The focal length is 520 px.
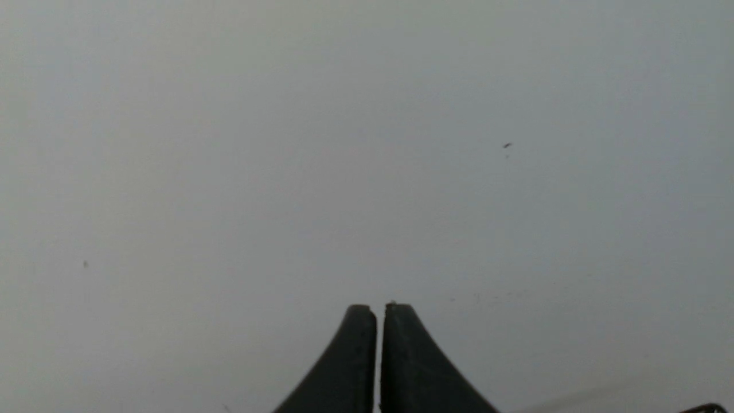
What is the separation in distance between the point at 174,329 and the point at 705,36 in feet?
1.275

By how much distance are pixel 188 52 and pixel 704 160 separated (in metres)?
0.382

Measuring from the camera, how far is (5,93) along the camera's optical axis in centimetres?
21.7

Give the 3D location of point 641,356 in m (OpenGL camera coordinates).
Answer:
(0.255, -0.135, -0.488)

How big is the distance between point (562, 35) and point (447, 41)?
0.254ft

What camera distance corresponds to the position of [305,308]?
0.324m

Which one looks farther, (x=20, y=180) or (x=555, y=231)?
(x=555, y=231)

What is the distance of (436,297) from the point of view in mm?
363

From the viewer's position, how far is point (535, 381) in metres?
0.445

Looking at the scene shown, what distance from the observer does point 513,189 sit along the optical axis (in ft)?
1.139

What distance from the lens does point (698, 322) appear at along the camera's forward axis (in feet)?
1.628

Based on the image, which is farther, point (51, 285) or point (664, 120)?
point (664, 120)

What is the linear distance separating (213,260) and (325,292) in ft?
0.242

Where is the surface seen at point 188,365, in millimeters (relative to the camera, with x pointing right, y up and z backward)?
(-107, -91, -310)

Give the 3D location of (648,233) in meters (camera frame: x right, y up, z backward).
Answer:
(0.224, -0.017, -0.418)

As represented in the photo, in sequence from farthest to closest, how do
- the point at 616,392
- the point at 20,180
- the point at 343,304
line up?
1. the point at 616,392
2. the point at 343,304
3. the point at 20,180

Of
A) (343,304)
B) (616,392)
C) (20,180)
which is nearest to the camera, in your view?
(20,180)

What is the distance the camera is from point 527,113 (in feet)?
1.060

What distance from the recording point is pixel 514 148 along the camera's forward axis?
0.332 m

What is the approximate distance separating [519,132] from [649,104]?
10.6 cm

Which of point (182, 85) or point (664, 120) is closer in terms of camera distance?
point (182, 85)

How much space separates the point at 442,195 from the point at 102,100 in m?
0.194

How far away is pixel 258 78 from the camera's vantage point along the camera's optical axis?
25.3cm
